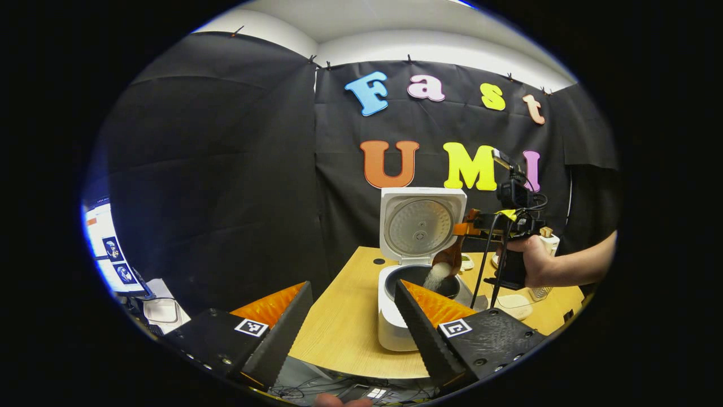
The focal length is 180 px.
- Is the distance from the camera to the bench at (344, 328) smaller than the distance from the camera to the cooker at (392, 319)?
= No.
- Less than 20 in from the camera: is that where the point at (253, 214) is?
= No.
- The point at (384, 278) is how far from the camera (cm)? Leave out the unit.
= 43.0
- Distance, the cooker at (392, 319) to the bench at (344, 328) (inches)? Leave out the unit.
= 7.4
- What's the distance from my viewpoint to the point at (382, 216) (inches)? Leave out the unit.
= 17.4
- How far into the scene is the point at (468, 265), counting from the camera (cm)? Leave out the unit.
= 62.0
